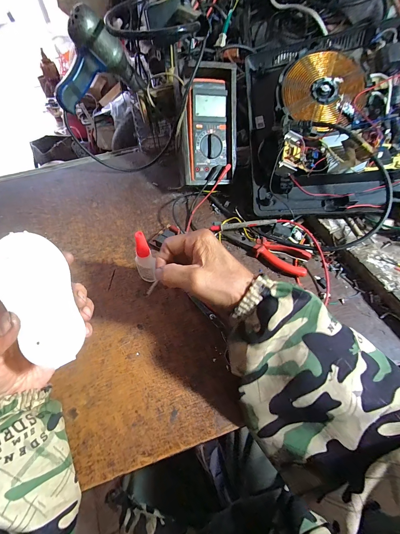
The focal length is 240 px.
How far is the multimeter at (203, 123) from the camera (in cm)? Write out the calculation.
Edges: (207, 61), (206, 185)
Actual size across the line of sight ≈ 23.4 cm
Size in the image = √((207 - 206)² + (185 - 61)²) = 124 px
Depth = focal length × actual size / size in the image = 240 × 23.4 / 124 = 45.3 cm
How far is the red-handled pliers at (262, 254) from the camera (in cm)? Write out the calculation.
Edges: (222, 233), (309, 259)
Actual size across the line of sight ≈ 15.5 cm
Size in the image = √((309 - 222)² + (259 - 233)²) = 91 px
Depth = focal length × actual size / size in the image = 240 × 15.5 / 91 = 40.9 cm
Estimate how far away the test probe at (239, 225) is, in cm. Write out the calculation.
Edges: (209, 228), (277, 222)
Actual size across the line of sight ≈ 12.1 cm
Size in the image = √((277 - 209)² + (228 - 222)²) = 68 px
Depth = focal length × actual size / size in the image = 240 × 12.1 / 68 = 42.7 cm
